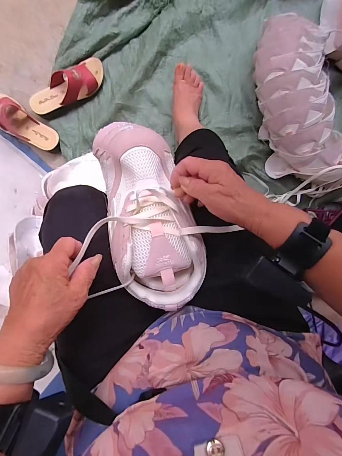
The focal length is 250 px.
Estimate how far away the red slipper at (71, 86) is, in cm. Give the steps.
Opposite edges: (29, 101), (103, 71)
Real size across the view: about 22.2 cm
Size in the image = sqrt((103 - 29)^2 + (101 - 71)^2) = 80 px
Depth = focal length * real size / size in the image = 250 * 22.2 / 80 = 69.4 cm
